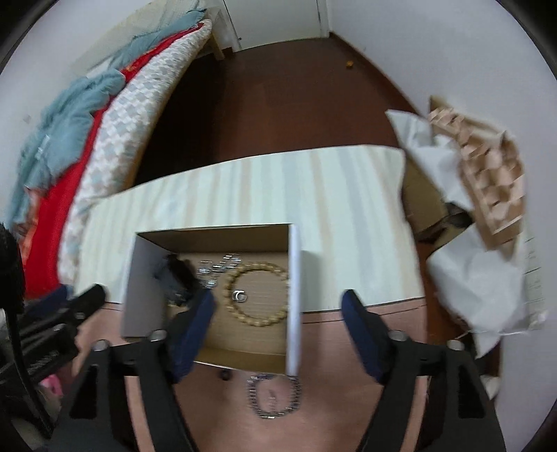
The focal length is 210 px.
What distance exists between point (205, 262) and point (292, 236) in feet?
0.43

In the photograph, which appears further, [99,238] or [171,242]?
[99,238]

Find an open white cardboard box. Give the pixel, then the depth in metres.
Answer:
(294, 285), 0.153 metres

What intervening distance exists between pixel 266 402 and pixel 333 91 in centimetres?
132.2

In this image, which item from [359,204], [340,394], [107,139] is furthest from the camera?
[107,139]

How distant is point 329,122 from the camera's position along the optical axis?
88.9 cm

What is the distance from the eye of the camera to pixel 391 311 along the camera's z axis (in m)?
0.19

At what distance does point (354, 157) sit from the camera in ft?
0.88

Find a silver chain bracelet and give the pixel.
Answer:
(273, 396)

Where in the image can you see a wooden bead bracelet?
[259, 296]

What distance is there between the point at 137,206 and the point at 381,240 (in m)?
0.37

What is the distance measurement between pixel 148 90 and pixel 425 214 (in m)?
1.00

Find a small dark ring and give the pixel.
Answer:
[225,374]

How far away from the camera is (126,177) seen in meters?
0.44

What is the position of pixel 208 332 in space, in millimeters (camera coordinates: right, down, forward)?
(-78, 110, 219)

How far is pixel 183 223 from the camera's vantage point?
0.28 m

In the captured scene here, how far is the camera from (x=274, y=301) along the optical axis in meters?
0.22

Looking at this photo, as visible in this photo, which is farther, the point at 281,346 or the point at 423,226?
the point at 423,226

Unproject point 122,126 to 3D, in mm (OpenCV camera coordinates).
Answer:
(-442, -315, 437)

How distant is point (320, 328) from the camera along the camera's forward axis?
0.665 feet

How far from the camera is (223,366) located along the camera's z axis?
0.14 m
